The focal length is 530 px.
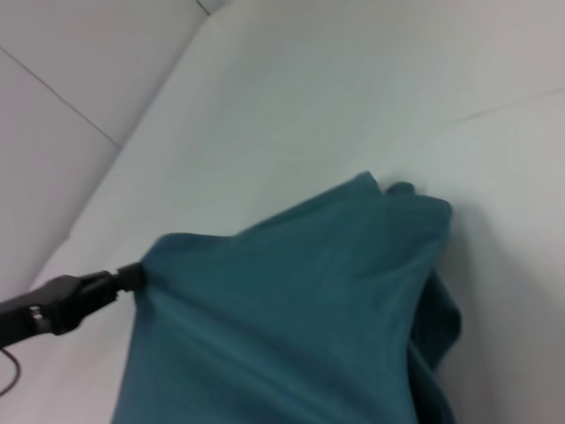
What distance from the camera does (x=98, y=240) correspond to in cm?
76.7

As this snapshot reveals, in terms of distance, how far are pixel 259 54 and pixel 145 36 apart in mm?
382

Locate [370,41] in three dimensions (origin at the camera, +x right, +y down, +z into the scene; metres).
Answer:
(0.089, -0.187, 0.581)

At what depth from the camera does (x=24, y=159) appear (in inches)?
34.89

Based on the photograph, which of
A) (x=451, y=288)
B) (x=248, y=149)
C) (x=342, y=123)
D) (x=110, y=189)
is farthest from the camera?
(x=110, y=189)

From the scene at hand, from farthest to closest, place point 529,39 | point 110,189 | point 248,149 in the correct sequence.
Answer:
point 110,189
point 248,149
point 529,39

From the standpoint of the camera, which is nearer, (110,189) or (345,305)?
(345,305)

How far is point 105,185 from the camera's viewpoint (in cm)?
91.6

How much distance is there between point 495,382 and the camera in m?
0.257

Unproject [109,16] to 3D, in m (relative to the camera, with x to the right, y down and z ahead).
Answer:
(-0.337, -0.374, 1.020)

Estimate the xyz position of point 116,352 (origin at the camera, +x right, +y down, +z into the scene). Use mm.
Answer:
(-167, 135, 527)

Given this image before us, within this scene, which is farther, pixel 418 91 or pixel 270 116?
pixel 270 116

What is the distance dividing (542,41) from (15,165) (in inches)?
31.16

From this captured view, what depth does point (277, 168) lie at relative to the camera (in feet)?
1.776

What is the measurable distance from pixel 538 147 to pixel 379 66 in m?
0.236

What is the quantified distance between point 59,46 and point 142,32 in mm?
178

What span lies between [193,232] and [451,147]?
0.978 feet

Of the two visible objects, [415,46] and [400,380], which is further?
[415,46]

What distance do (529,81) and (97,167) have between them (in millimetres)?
787

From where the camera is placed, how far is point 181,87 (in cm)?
97.7

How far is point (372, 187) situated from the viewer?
0.402 m

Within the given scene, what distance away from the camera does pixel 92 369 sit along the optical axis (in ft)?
1.766

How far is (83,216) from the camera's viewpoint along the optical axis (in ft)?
2.900
